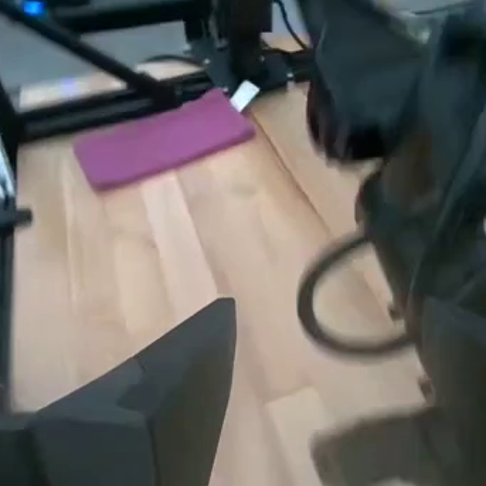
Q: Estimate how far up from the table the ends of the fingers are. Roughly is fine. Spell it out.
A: twenty-eight centimetres
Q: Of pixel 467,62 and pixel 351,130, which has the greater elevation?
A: pixel 467,62
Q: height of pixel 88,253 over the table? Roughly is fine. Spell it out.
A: zero centimetres
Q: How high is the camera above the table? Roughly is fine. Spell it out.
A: thirty-seven centimetres
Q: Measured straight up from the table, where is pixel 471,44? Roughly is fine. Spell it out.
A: twenty-nine centimetres
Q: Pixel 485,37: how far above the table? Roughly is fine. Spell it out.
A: thirty centimetres
